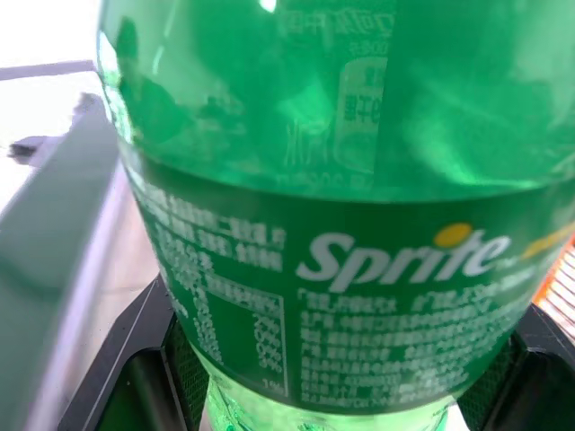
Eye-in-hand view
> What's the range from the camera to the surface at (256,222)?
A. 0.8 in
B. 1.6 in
B. 1.6 in
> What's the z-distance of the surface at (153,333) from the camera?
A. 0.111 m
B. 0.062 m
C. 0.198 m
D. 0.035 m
B. 0.062 m
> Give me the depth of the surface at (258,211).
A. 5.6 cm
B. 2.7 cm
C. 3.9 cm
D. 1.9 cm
C. 3.9 cm
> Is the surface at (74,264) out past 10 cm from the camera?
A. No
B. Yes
B. Yes
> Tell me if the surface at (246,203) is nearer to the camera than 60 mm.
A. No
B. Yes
B. Yes
